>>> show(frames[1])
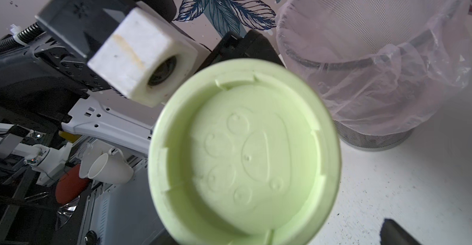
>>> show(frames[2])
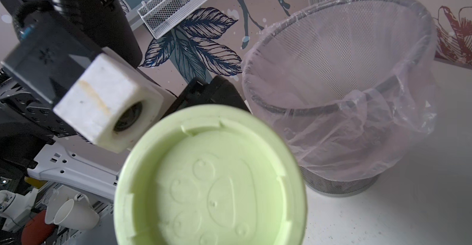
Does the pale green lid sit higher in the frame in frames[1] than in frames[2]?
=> yes
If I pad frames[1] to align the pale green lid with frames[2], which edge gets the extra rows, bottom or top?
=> top
